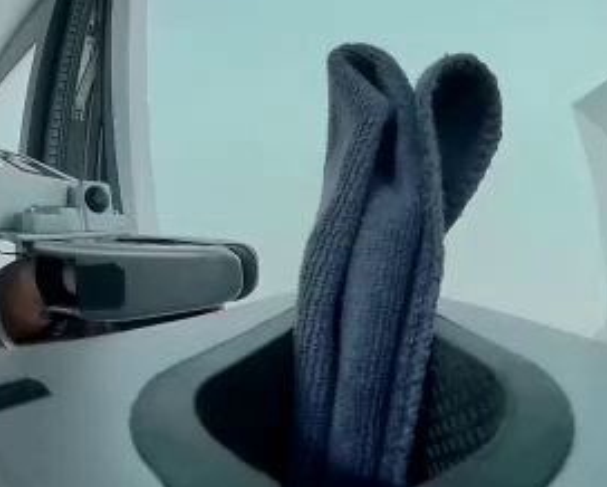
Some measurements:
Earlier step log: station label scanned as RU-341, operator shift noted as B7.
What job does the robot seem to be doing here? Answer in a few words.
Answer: Handling a folded cloth
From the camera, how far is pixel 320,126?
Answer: About 37 centimeters.
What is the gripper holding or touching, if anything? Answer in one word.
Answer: Cloth
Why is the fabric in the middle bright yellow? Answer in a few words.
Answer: It's not yellow; it's dark blue-grey.
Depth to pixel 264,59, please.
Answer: About 38 centimeters.
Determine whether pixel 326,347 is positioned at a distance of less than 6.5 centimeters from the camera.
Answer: No.
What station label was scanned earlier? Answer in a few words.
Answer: RU-341
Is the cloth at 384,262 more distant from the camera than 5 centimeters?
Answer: Yes.
